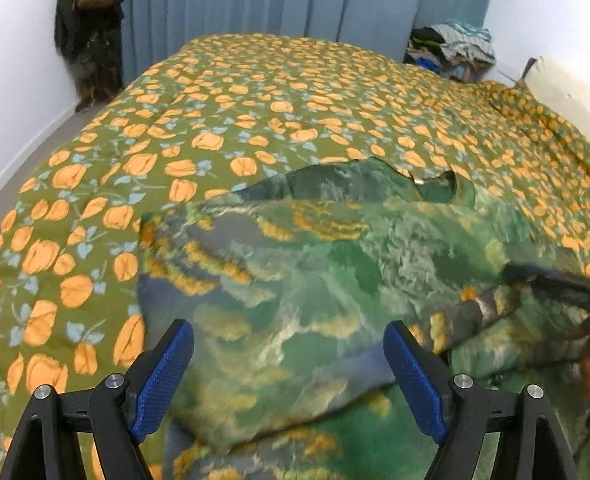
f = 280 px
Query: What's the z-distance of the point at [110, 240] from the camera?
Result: 23.5 cm
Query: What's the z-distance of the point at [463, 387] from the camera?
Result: 6.5 cm
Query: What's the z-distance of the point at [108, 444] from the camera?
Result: 4.1 cm
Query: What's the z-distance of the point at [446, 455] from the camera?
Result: 4.2 cm
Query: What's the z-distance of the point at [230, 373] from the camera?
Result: 15.4 cm
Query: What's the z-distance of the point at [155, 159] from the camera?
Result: 32.3 cm
